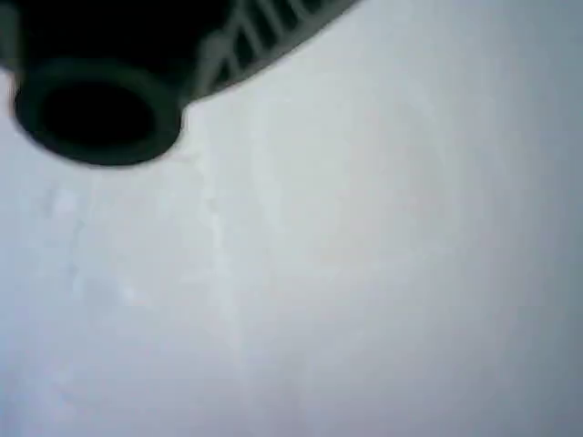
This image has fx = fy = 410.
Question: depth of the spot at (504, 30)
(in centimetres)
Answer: 21.4 centimetres

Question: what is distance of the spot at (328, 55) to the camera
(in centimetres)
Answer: 21.6 centimetres

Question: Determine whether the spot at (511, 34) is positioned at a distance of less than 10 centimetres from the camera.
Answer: no

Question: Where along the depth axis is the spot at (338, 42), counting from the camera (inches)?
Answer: 8.5 inches

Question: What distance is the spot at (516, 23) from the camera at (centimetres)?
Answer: 21.4 centimetres

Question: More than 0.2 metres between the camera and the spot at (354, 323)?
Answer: yes

